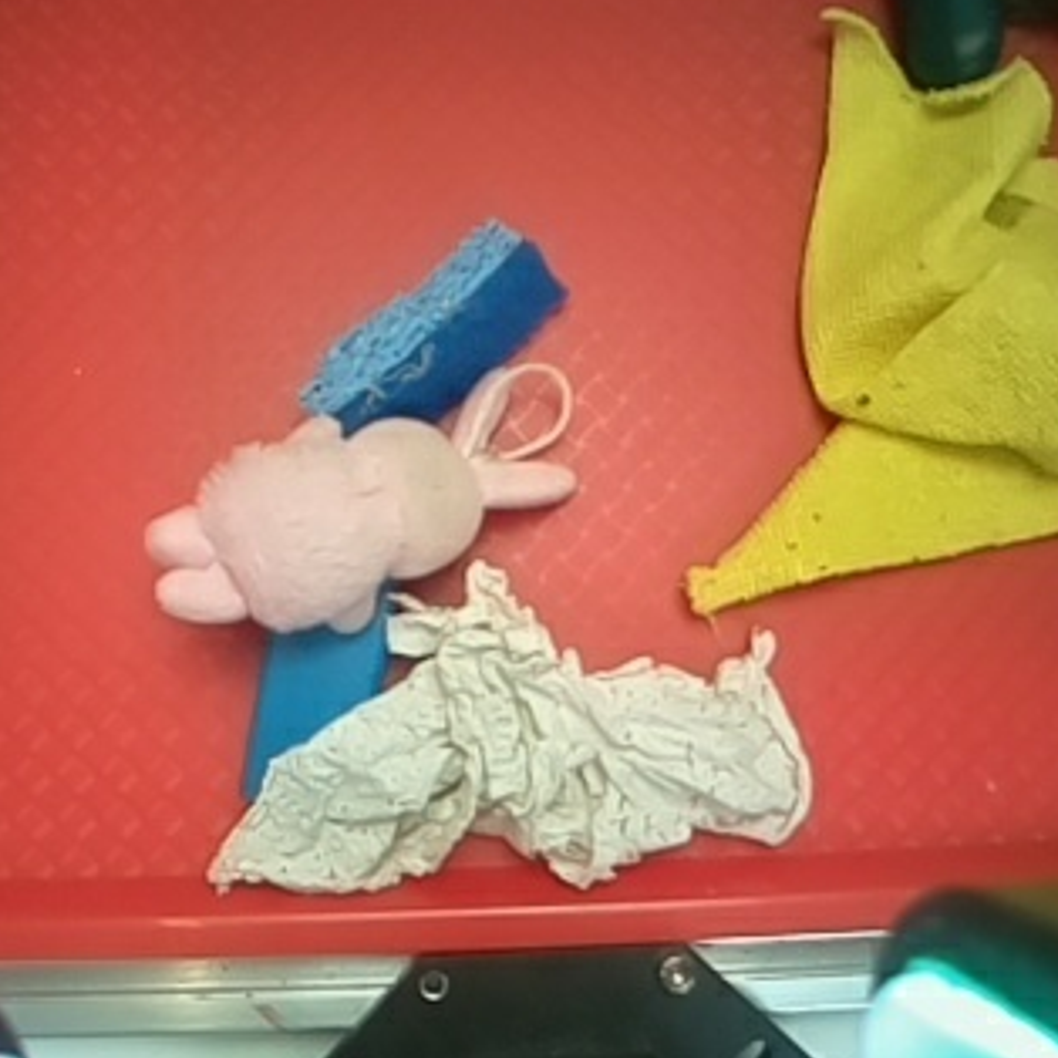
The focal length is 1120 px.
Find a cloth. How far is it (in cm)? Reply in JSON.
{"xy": [951, 294], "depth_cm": 26.7}
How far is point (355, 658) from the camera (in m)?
0.261
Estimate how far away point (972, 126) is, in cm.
28.4
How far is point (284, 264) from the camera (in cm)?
29.0
